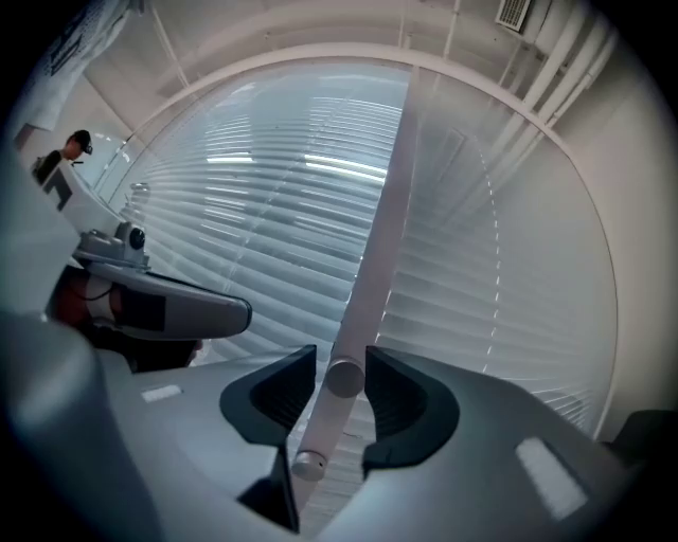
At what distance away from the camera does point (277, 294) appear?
17.7 centimetres

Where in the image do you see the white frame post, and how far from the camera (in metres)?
[373,238], 0.161 metres

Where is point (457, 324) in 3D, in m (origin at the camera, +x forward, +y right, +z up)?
(0.155, 0.134, -0.065)

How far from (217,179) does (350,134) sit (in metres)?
0.26

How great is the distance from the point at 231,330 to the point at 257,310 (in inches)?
3.63

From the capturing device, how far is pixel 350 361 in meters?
0.11

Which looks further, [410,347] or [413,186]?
[413,186]

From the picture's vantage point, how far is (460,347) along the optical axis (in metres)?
0.15

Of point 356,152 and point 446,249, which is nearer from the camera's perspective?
point 446,249

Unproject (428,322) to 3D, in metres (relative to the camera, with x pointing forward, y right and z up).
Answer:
(0.157, 0.096, -0.059)

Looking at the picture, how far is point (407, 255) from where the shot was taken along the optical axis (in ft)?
0.58

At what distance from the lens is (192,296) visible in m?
0.07

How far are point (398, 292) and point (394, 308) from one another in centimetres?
1.8

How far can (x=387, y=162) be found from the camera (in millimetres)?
220

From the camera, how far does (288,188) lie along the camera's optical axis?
21.5cm

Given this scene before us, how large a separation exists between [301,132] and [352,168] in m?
0.15

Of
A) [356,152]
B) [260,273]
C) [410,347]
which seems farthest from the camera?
[356,152]

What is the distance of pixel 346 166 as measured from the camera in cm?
22.1
